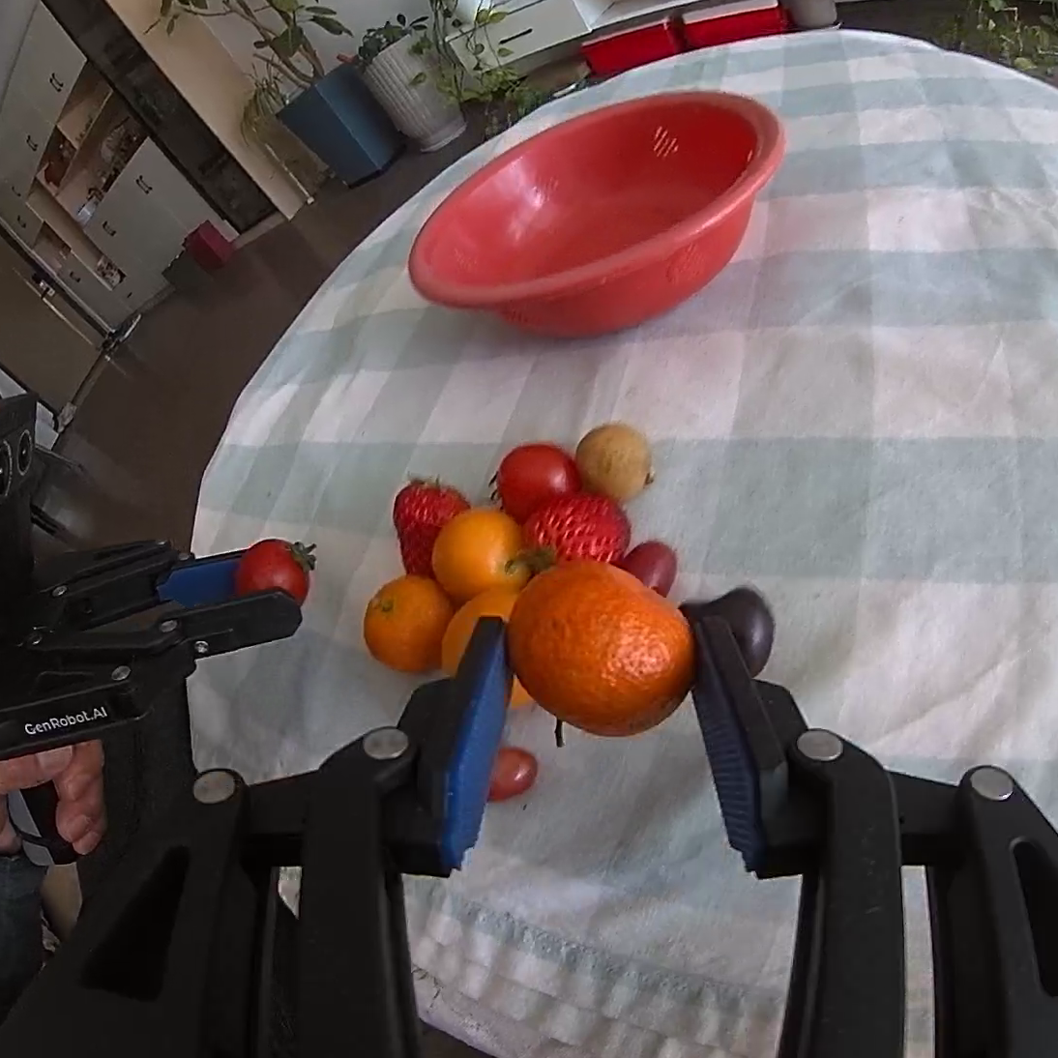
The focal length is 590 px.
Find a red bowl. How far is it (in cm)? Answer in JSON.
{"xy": [609, 216], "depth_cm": 32.7}
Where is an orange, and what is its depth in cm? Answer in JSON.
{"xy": [599, 648], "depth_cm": 10.7}
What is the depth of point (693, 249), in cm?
21.7
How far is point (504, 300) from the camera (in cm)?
21.7
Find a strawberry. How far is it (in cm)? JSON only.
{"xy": [422, 504], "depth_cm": 22.5}
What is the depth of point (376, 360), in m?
0.353
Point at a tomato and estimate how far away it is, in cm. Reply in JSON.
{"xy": [540, 473], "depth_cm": 21.2}
